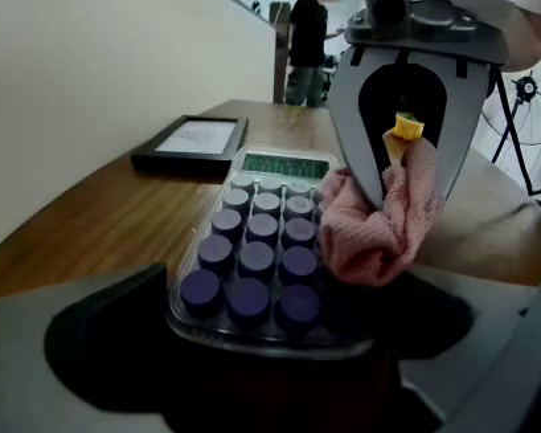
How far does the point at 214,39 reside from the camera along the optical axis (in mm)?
299

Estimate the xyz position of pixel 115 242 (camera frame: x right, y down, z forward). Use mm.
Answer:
(-108, 24, 122)

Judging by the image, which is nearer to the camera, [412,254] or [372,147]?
[412,254]

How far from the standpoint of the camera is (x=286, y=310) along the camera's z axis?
7.9cm

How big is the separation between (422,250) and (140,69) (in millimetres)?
356

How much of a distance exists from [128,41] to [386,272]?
324 mm

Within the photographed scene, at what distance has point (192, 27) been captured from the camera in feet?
0.74

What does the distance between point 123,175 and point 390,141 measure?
15.49 inches

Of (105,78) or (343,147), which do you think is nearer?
(343,147)

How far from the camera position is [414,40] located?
8.3cm

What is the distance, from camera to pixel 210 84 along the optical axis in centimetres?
34.7

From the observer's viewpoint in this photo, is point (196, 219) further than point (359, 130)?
Yes

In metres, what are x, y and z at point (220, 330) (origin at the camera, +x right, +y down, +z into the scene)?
(-0.020, 0.048, 0.080)

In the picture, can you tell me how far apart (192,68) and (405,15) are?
13.23 inches

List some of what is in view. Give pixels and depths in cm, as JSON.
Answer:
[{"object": "calculator", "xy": [254, 257], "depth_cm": 9.6}]

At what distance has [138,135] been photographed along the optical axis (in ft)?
0.73

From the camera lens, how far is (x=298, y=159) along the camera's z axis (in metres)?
0.17

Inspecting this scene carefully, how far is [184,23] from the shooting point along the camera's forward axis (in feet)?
0.68
